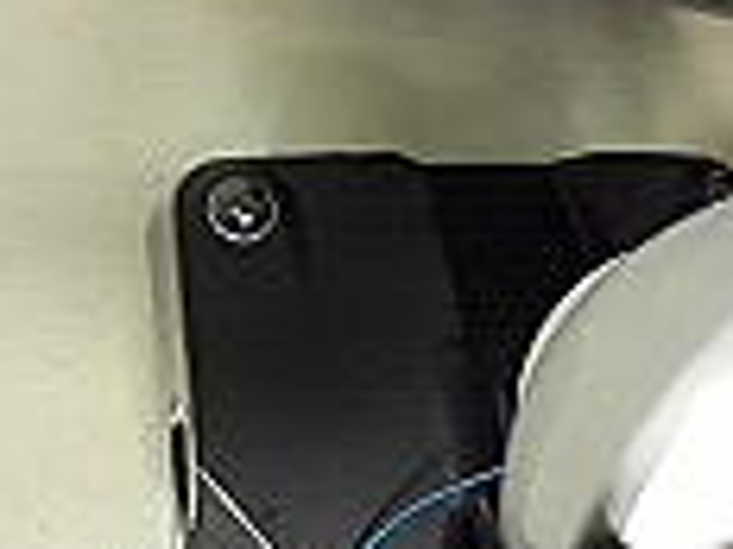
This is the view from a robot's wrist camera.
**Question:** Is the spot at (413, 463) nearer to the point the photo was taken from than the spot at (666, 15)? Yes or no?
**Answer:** yes

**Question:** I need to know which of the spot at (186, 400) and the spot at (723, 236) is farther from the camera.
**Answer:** spot at (186, 400)

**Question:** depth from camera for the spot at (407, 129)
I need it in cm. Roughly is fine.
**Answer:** 87

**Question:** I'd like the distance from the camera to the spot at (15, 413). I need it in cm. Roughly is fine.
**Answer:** 67

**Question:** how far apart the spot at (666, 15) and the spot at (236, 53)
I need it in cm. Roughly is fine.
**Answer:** 83

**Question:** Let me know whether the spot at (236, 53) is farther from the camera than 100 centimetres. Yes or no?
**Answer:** no

